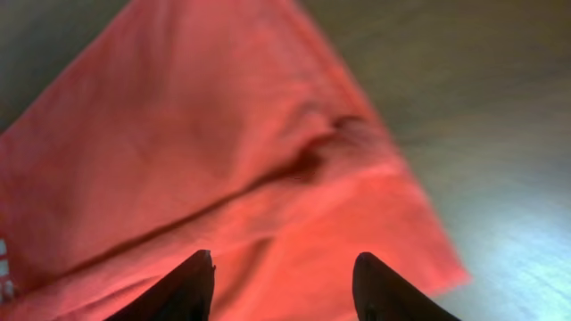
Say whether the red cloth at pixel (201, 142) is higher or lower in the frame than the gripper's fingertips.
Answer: higher
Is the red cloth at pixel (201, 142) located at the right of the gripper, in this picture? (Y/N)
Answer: N
